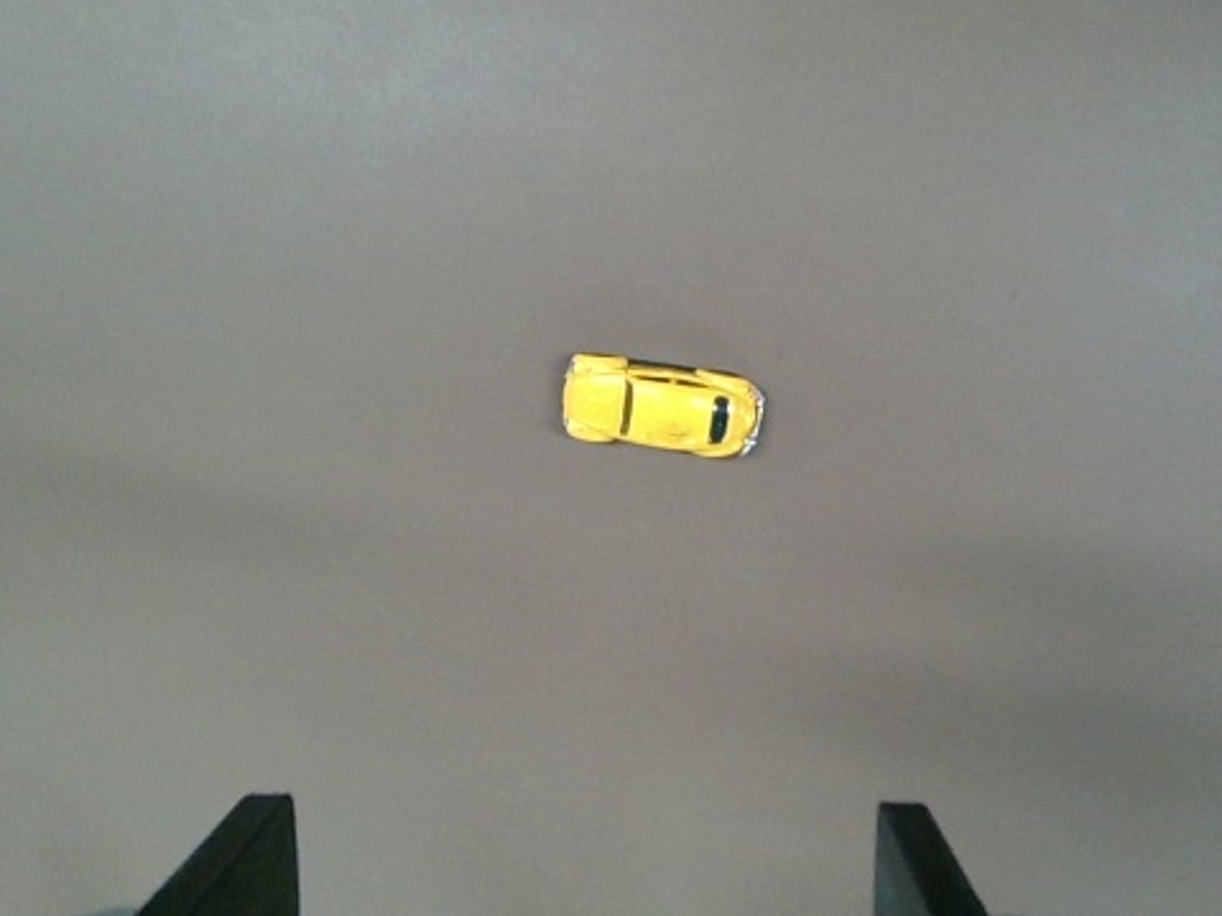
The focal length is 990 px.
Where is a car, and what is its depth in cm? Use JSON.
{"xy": [659, 406], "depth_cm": 52.1}
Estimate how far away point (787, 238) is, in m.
0.534
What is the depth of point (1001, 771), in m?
0.588
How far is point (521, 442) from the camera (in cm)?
56.8
